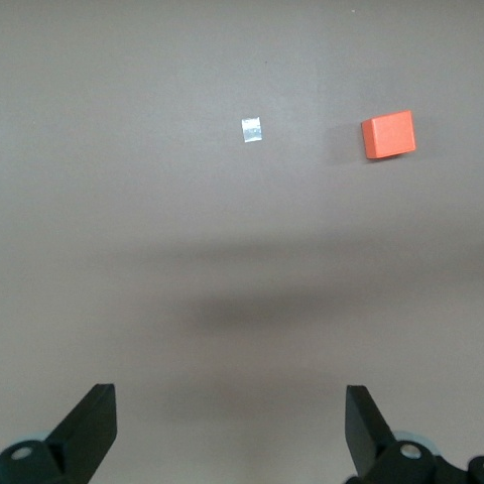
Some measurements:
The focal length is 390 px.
> If the image's left-right axis were kept as is, which side of the small white tag located at (251, 130) would the orange cube located at (388, 133) be on: right or left?
right
> From the camera's view, is the claim 'the orange cube located at (388, 133) is not left of the small white tag located at (251, 130)' mistaken?
no
